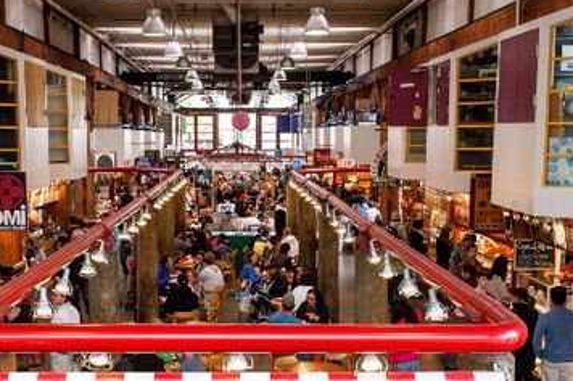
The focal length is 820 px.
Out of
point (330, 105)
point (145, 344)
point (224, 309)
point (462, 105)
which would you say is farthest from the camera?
point (330, 105)

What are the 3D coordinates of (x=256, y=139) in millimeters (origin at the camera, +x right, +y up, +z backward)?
(-1851, 3070, -49600)

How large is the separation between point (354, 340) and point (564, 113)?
581 centimetres

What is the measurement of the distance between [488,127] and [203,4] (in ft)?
29.1

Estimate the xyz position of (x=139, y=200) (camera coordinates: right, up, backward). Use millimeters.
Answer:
(-2138, -145, -11707)

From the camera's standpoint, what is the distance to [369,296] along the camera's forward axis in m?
11.1

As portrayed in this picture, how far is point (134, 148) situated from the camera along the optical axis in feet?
95.7

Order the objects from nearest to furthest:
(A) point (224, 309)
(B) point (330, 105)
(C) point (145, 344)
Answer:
(C) point (145, 344), (A) point (224, 309), (B) point (330, 105)

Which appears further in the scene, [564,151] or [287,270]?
[287,270]

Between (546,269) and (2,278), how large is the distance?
939 centimetres

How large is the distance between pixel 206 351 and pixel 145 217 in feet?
25.7

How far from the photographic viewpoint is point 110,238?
889 cm

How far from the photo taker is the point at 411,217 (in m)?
21.6

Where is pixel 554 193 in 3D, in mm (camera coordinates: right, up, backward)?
(2866, -48, -9010)

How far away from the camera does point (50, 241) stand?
56.4ft

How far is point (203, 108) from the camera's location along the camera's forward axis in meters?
49.8

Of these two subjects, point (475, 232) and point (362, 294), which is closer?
point (362, 294)

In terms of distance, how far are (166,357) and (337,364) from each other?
2337mm

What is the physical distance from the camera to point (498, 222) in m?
14.6

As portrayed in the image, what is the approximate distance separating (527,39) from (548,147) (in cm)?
149

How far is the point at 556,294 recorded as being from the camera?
9.33m

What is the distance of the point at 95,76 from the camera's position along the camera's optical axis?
898 inches

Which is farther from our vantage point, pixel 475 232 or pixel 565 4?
pixel 475 232
